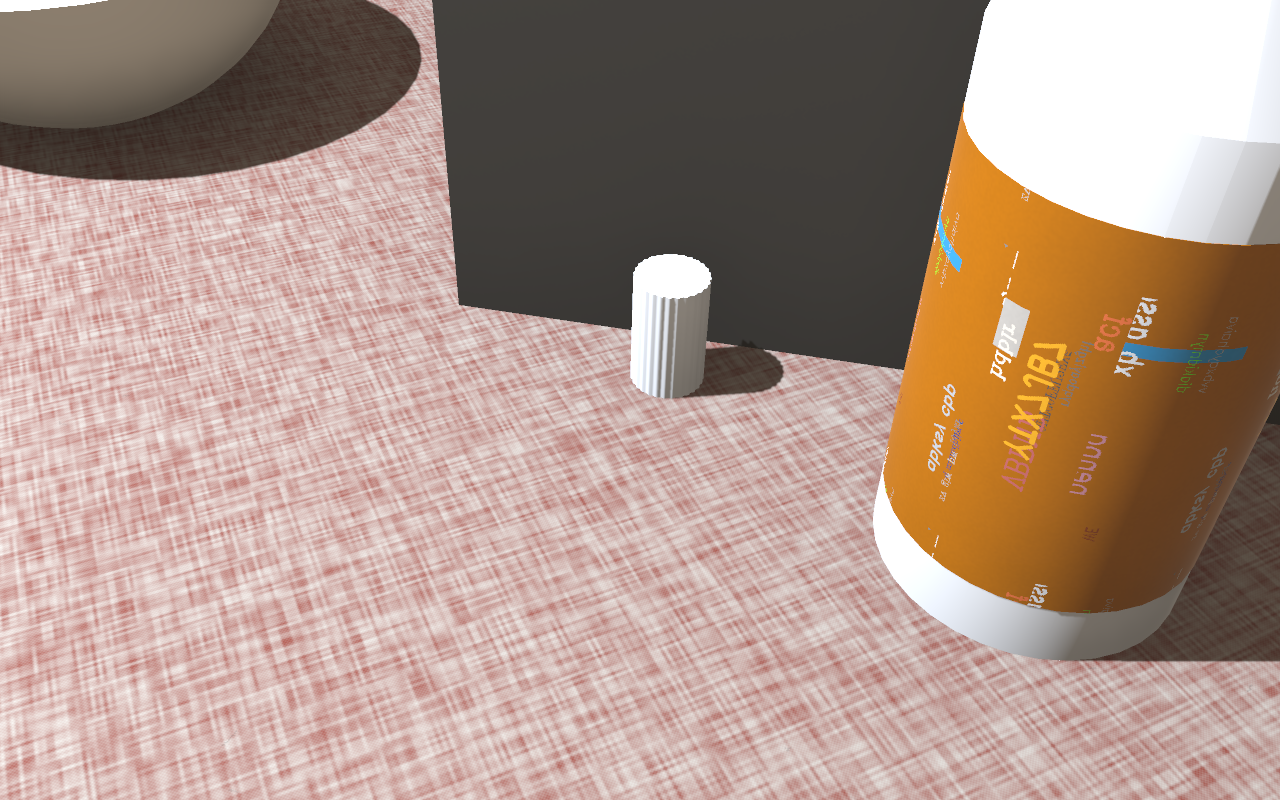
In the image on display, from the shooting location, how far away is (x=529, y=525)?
26.3 centimetres

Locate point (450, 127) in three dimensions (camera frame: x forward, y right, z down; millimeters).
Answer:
(290, -47, -67)

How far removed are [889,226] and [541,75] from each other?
0.090m

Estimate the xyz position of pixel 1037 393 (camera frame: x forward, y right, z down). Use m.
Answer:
(0.201, 0.068, -0.001)

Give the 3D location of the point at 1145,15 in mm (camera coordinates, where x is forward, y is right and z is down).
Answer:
(166, 71, -54)

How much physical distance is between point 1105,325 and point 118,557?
202mm

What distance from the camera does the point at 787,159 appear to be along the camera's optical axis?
0.909ft

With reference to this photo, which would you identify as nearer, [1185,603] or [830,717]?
[830,717]

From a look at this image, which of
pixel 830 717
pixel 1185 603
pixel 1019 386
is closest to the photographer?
pixel 1019 386

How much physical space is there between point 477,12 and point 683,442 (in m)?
0.111

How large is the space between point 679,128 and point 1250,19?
138 millimetres

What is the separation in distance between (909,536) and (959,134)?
84mm

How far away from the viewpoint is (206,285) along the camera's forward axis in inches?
12.95

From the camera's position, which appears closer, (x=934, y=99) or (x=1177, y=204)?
(x=1177, y=204)

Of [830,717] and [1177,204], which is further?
[830,717]

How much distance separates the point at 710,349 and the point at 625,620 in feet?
0.308

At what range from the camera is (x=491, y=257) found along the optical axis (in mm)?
313

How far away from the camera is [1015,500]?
0.216m

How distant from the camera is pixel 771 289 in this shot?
0.301 metres

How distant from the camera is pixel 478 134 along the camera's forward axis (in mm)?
290

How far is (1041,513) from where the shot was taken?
21.5cm

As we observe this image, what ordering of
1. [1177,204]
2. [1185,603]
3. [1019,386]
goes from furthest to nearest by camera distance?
[1185,603], [1019,386], [1177,204]

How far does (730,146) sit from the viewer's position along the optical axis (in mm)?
278
